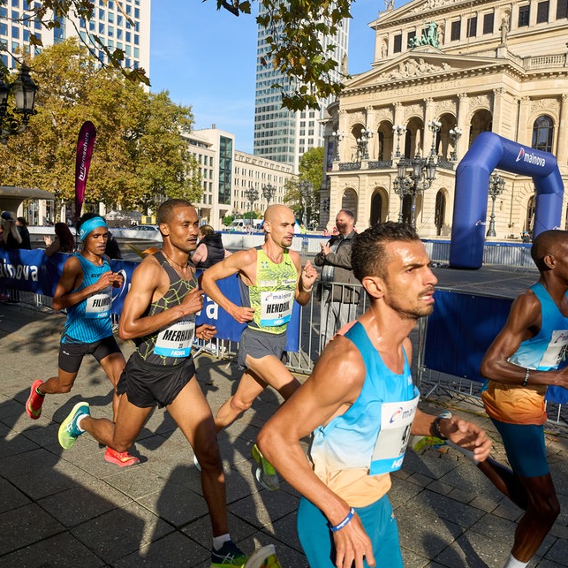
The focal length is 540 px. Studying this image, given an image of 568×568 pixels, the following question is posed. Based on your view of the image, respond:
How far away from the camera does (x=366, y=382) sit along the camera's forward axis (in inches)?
72.2

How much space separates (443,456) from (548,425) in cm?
161

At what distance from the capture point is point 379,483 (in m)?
1.96

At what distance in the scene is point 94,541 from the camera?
338 centimetres

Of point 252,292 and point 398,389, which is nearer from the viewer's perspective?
point 398,389

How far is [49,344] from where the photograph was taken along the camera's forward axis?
8729 millimetres

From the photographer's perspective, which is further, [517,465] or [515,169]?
[515,169]

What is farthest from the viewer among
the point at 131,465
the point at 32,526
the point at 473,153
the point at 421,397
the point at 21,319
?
the point at 473,153

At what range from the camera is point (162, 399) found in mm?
3499

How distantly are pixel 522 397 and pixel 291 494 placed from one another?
1.95 meters

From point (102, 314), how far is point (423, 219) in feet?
165

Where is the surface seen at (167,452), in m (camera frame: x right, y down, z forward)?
(-1.00, 1.46, 4.73)

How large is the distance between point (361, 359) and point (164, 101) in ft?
131

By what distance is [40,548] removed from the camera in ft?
10.9

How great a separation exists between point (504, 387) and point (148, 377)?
2.16 m

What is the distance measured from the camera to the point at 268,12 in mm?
6257

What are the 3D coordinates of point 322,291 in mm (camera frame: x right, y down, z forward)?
(555, 100, 7538)

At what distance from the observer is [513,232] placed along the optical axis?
5254 cm

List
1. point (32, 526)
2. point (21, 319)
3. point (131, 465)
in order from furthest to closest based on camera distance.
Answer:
1. point (21, 319)
2. point (131, 465)
3. point (32, 526)

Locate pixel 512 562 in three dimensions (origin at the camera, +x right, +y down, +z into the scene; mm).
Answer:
(1194, 1450, 2729)

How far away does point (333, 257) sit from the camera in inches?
281

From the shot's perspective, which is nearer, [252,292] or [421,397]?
[252,292]

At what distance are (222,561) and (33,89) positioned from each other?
38.1 ft
